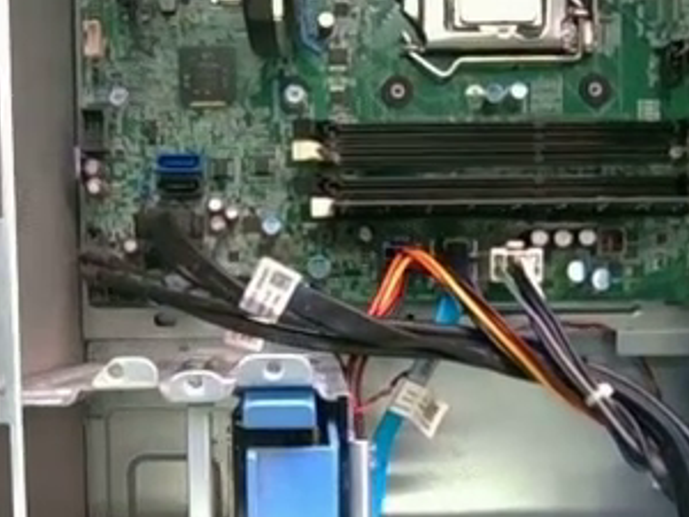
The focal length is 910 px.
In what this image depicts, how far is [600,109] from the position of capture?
35.5 centimetres

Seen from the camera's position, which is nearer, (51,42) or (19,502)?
(19,502)

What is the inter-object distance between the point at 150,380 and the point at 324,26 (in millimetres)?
183

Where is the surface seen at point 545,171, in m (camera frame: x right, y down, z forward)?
(0.075, -0.032, 0.349)

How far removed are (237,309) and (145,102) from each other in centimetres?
10.5

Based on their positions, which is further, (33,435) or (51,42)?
(51,42)

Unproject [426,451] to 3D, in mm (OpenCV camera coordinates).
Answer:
(33, 78, 363)

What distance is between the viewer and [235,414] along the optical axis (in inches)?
8.42

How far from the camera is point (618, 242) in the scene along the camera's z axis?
34.7cm

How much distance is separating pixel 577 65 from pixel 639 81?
25 millimetres

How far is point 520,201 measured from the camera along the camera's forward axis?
1.109ft

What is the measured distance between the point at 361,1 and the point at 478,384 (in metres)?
0.155

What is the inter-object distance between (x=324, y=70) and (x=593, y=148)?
104 mm

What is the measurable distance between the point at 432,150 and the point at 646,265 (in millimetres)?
94

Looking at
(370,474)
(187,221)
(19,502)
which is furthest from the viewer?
(187,221)

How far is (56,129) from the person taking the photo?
0.317 meters

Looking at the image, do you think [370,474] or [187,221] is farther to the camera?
[187,221]

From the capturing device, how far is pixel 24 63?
0.281 m

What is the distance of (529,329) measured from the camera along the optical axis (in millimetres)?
307

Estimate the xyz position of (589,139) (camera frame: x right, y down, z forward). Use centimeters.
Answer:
(9.1, -4.4, 34.9)

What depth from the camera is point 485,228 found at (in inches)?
13.57

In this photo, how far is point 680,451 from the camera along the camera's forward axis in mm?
278

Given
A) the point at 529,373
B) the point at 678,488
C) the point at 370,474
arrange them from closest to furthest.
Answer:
the point at 370,474
the point at 678,488
the point at 529,373
